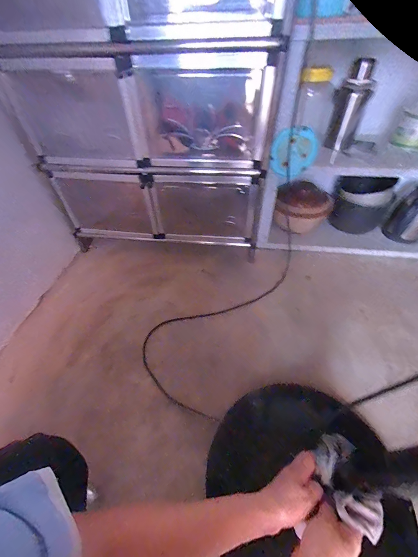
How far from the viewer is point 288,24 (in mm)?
524

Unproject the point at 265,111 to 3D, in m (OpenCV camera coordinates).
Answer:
(0.148, -0.434, 0.632)

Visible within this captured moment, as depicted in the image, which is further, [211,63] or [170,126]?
[170,126]

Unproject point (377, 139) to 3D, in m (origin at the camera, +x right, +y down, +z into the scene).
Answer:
(0.582, -0.479, 0.844)

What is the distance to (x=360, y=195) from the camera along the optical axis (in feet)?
3.111

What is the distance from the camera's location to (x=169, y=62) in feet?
1.903

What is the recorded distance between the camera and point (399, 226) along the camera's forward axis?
984 mm

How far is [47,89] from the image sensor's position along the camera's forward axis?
0.673 m

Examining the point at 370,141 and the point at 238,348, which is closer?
the point at 238,348

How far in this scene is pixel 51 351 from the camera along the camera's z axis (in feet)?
2.599

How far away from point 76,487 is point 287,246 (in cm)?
96.5

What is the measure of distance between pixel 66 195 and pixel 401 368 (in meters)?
1.218

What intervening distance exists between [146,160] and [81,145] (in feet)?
1.203

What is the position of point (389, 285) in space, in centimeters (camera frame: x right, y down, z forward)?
(68.0, 2.7, 91.2)

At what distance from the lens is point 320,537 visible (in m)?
0.294

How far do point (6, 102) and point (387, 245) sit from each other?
4.479ft

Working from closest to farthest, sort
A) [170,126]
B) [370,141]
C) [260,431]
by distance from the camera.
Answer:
[260,431] < [170,126] < [370,141]

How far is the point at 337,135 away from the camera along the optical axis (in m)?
0.851

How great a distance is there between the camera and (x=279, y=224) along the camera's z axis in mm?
1020

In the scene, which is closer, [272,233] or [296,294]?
[296,294]

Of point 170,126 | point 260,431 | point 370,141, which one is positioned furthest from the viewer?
point 370,141

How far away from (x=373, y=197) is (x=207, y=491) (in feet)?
3.602

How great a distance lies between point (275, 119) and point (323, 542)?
0.831 metres
